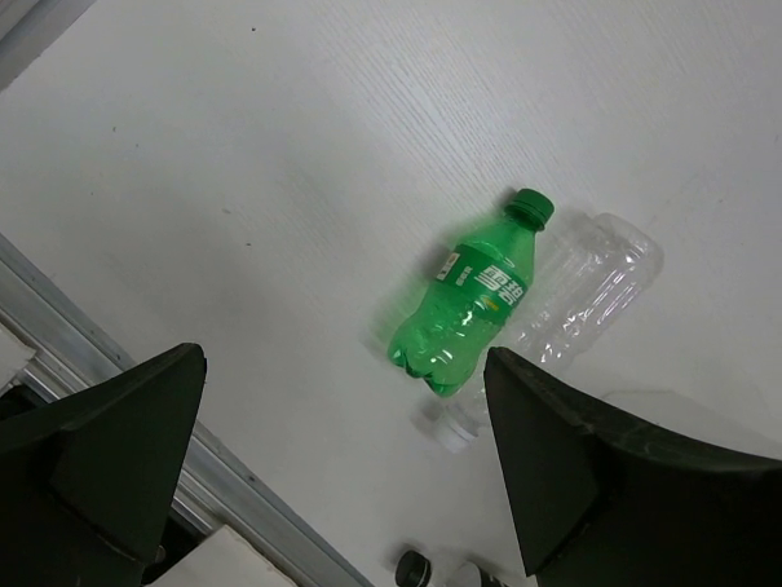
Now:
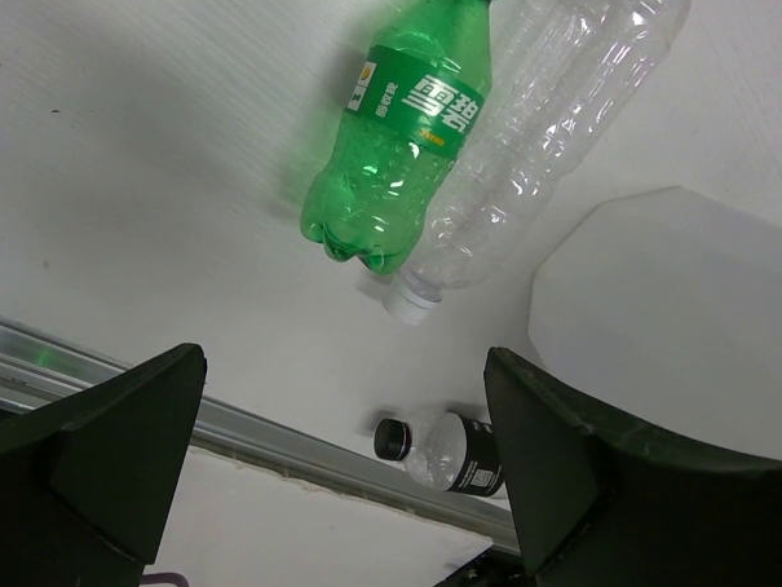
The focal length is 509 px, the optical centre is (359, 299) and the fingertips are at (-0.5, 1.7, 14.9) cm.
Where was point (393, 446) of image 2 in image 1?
[413, 577]
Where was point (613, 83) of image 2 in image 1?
[613, 295]
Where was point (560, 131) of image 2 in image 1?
[577, 319]
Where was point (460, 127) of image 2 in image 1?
[510, 301]
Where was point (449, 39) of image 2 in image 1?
[507, 248]
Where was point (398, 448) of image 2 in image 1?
[417, 580]
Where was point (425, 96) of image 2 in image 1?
[489, 277]
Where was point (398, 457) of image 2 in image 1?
out of view
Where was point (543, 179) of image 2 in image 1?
[564, 351]
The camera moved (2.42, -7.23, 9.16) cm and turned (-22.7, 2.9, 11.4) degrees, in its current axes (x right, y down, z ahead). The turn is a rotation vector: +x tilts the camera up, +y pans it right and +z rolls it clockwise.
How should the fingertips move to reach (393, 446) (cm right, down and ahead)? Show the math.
Same point in image 1: (413, 577)
Lens distortion: small
Corrected for the turn = (413, 577) rotated by (22.7, -2.9, -11.4) degrees = (411, 341)
Parallax in y = 341 − 446 = -105 px
Pixels from centre = 341 − 299 = 42 px
Depth = (focal length × move down − pixels from centre × move ahead) ÷ parallax = (509 × (-7.23) − 42 × 9.16) ÷ (-105) = (-3680.07 − 384.72) ÷ (-105) = -4064.79 ÷ (-105) = 38.7 cm
Right of the camera = (x − centre x) × depth ÷ focal length = (393 − 359) × 38.7 ÷ 509 = 2.6 cm
Down from the camera = (y − centre y) × depth ÷ focal length = (446 − 299) × 38.7 ÷ 509 = 11.2 cm
Offset = (right, down, depth) − fingertips = (2.6, 11.2, 38.7) − (-0.5, 1.7, 14.9) = (3.1, 9.5, 23.8) cm
Between the fingers? no
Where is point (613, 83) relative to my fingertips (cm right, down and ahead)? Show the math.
Same point in image 1: (613, 295)
Lens distortion: small
Corrected for the turn = (613, 295) rotated by (22.7, -2.9, -11.4) degrees = (579, 31)
Parallax in y = 31 − 83 = -52 px
Pixels from centre = 31 − 299 = -268 px
Depth = (focal length × move down − pixels from centre × move ahead) ÷ parallax = (509 × (-7.23) − (-268) × 9.16) ÷ (-52) = (-3680.07 − (-2454.88)) ÷ (-52) = -1225.19 ÷ (-52) = 23.6 cm
Right of the camera ≈ 11.9 cm
Down from the camera ≈ -10.2 cm
Offset = (right, down, depth) − fingertips = (11.9, -10.2, 23.6) − (-0.5, 1.7, 14.9) = (12.4, -11.9, 8.7) cm
Between the fingers? no
